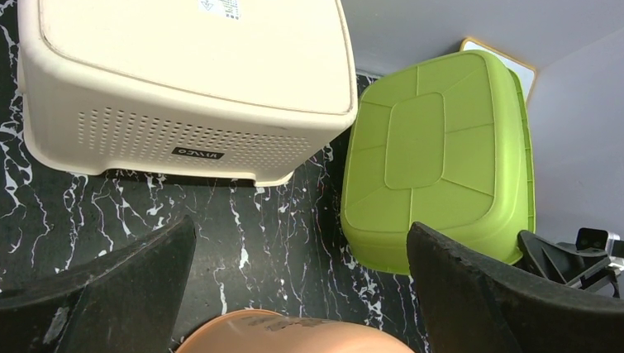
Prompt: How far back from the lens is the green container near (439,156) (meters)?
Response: 0.428 m.

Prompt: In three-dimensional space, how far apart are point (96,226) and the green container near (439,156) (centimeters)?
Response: 41.6 cm.

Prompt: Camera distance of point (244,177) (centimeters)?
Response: 49.7 cm.

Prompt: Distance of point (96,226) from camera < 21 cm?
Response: Nope.

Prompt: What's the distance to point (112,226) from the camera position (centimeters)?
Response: 42.4 cm.

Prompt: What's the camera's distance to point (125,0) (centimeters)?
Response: 31.6 cm.

